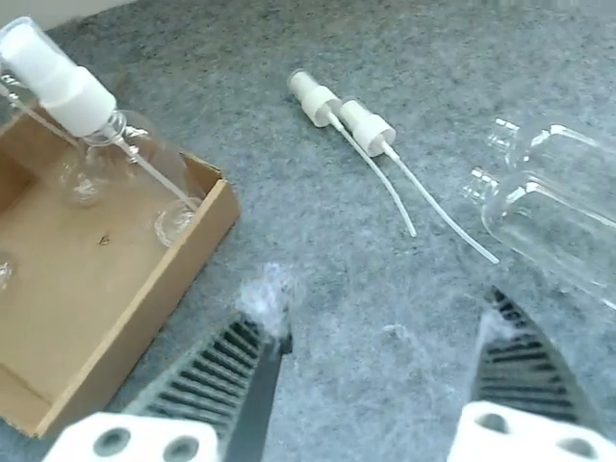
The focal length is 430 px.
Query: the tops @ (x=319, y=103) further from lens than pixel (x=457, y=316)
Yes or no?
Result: Yes
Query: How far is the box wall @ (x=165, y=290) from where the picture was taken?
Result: About 23.6 cm
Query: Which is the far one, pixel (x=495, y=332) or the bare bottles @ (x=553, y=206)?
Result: The bare bottles @ (x=553, y=206)
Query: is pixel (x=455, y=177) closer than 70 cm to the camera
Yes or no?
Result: Yes
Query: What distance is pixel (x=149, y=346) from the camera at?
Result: About 25.0 cm
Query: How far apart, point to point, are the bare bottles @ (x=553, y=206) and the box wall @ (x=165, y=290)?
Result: About 23.2 cm
